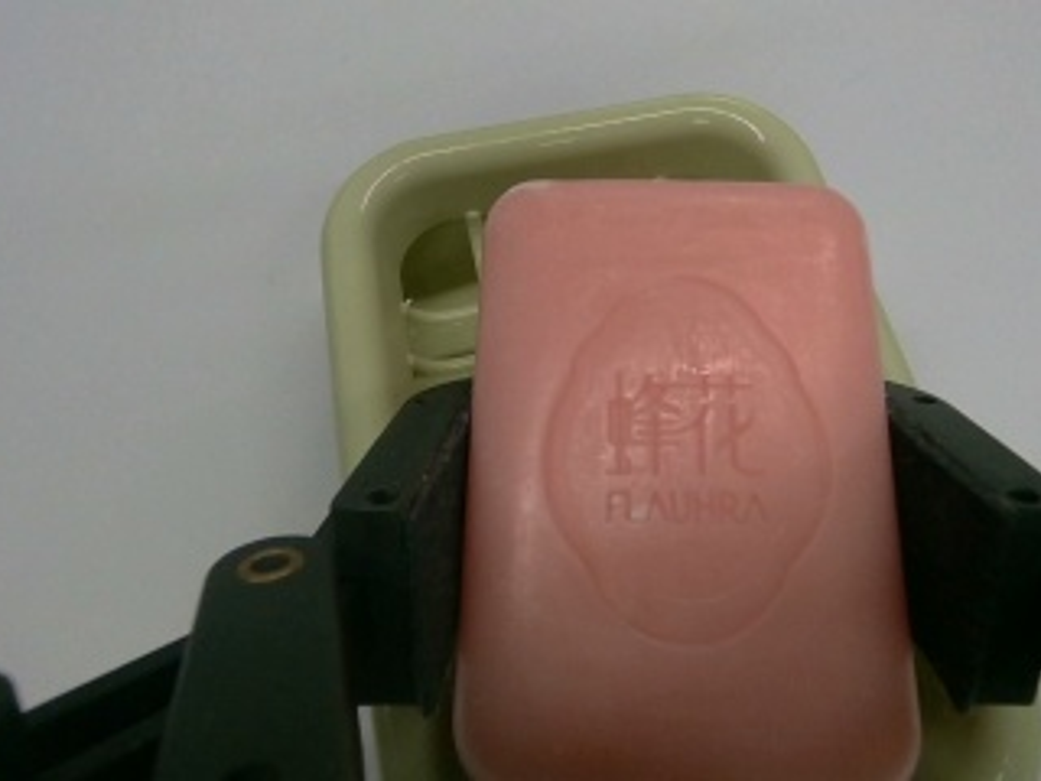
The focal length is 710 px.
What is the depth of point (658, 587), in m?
0.075
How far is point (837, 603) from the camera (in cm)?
7.6
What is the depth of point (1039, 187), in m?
0.158
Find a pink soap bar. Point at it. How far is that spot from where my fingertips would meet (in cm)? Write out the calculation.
Where the fingertips would meet: pixel (652, 437), depth ≈ 11.4 cm
Pink soap bar: pixel (684, 649), depth ≈ 7.4 cm
Ahead = object depth - fingertip depth = 7.4 - 11.4 = -4.0 cm
Right of the fingertips ≈ 0.0 cm
Down from the fingertips ≈ 2.0 cm
Total distance = √(ahead² + right² + down²) = √((-4.0)² + 0.0² + 2.0²) = 4.5 cm
